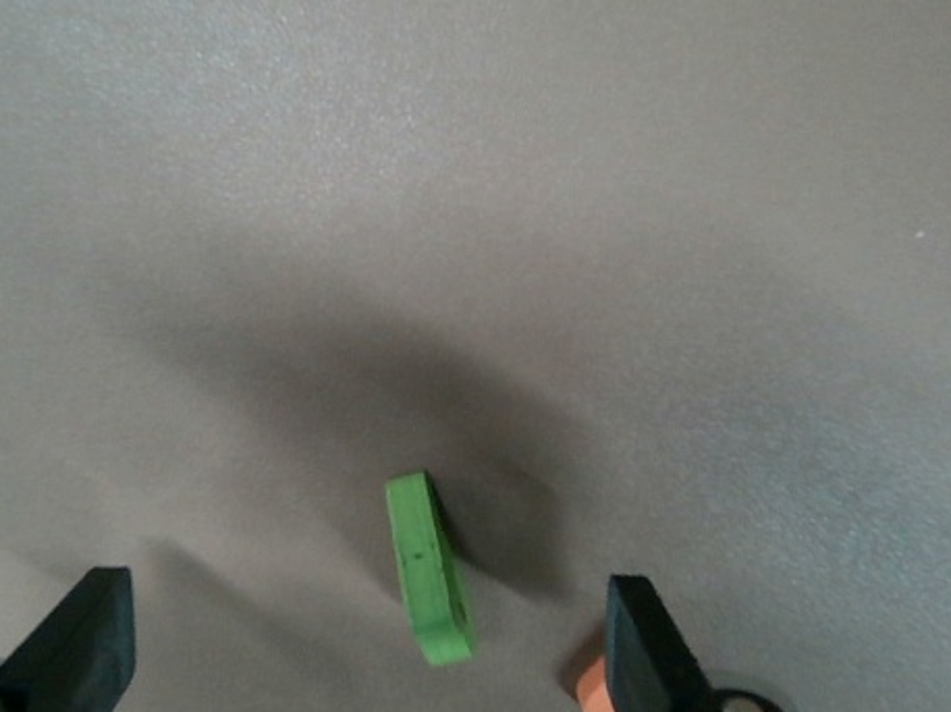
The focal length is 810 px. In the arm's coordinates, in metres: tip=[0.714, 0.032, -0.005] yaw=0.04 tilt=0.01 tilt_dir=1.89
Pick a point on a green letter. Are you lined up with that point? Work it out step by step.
Green letter: at (430, 567)
Going straight down, the gripper lands at: (371, 612)
Offset right in the image ≈ 0.013 m
Offset up in the image ≈ 0.015 m
Image right, in the arm's axes = (cos(yaw), sin(yaw)) = (cos(0.04), sin(0.04)) = (0.999, 0.040)
Image up, in the arm's axes = (-sin(yaw), cos(yaw)) = (-0.040, 0.999)
Move = offset right × image right + offset up × image up = 0.013 × (0.999, 0.040) + 0.015 × (-0.040, 0.999) = (0.012, 0.016) m
Target = tip + move = (0.714, 0.032) + (0.012, 0.016) = (0.726, 0.048) m
Distance to move = √(0.012² + 0.016²) = 0.02000 m
Lined up (within 0.02 m)? 0.02000 ≥ 0.02, so no
